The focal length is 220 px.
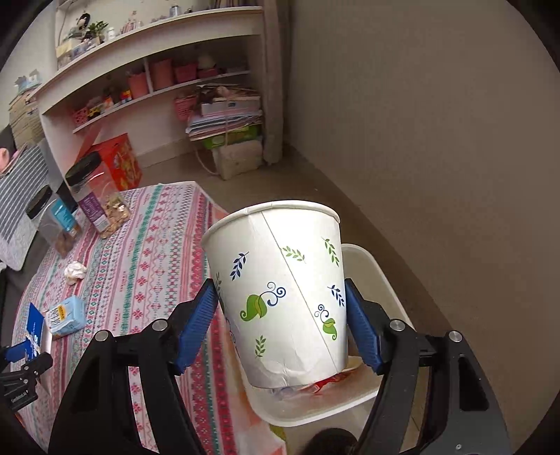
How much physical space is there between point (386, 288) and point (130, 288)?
39.2 centimetres

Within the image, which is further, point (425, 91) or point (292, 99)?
point (292, 99)

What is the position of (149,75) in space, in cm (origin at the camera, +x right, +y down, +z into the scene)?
(-61.0, -71.5, 67.3)

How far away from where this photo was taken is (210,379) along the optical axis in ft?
0.651

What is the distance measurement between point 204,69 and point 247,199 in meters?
0.670

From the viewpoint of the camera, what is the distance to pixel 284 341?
76 millimetres

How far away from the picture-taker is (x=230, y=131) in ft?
2.658

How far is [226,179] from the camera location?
36.91 inches

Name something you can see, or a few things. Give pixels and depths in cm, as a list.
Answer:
- cream plastic bin (382, 287): 28.2 cm
- desk (158, 245): 33.5 cm

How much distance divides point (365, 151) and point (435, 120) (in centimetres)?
25.0

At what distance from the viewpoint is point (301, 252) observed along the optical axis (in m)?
0.091

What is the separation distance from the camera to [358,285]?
0.336 meters

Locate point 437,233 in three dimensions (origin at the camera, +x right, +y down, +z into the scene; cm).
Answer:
(35.0, 1.0, 38.6)

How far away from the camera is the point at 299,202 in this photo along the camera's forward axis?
99 mm

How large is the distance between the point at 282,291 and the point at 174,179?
108.0 centimetres

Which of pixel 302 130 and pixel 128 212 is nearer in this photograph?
pixel 128 212

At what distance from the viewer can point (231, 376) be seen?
0.681ft

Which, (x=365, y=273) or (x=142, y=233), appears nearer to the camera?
(x=365, y=273)
